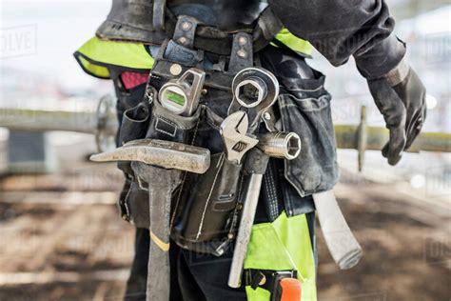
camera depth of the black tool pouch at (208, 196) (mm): 1078
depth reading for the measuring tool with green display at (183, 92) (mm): 1029
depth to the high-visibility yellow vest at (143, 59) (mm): 1151
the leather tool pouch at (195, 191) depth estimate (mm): 1088
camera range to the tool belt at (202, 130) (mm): 1082
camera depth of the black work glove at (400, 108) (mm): 1173
